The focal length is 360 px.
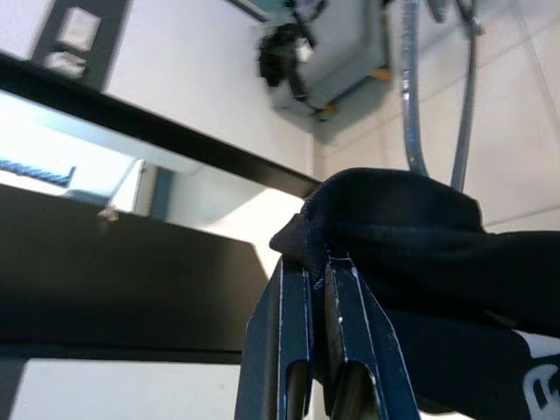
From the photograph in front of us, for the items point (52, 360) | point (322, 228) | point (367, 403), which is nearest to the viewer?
point (367, 403)

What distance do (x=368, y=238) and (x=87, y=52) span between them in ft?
3.986

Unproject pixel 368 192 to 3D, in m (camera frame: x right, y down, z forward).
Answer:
(0.029, -0.005, 0.116)

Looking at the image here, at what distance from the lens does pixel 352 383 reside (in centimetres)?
6.8

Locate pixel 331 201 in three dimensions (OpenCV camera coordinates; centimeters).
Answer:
(1.6, -0.2, 10.8)

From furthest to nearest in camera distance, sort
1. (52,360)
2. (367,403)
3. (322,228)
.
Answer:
(52,360) → (322,228) → (367,403)

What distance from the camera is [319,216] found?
10.5 centimetres

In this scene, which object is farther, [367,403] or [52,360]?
[52,360]

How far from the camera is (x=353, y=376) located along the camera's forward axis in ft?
0.220

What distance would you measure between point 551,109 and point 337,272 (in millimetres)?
1130

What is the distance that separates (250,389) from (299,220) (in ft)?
0.162

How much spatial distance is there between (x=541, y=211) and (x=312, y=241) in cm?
101.8

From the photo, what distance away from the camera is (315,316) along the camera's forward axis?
8.1 cm

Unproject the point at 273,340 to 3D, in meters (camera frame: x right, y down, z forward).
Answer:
(-0.001, 0.027, 0.072)

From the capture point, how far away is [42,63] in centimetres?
98.9

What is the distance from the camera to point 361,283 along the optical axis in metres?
0.084

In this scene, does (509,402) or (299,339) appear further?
(509,402)

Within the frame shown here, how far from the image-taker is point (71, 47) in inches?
40.80

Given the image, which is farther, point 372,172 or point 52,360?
point 52,360

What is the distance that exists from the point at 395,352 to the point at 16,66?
1.229 m

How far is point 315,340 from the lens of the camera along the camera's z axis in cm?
7.9

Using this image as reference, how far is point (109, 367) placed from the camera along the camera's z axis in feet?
2.882
